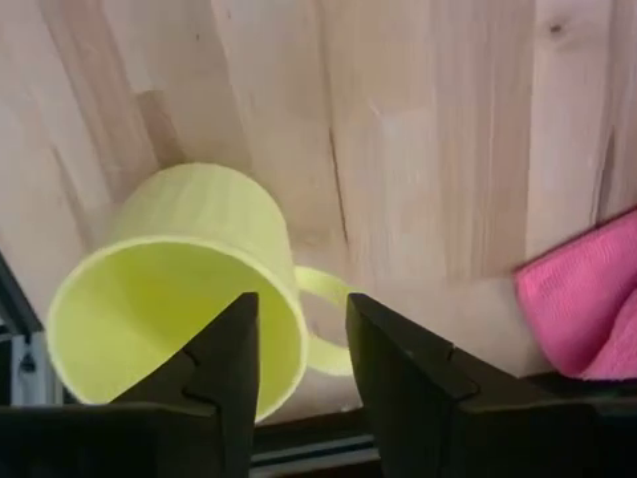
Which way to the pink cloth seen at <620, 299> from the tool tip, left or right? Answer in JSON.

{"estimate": "right"}

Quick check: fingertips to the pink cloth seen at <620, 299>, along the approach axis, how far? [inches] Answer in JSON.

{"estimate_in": 4.8}

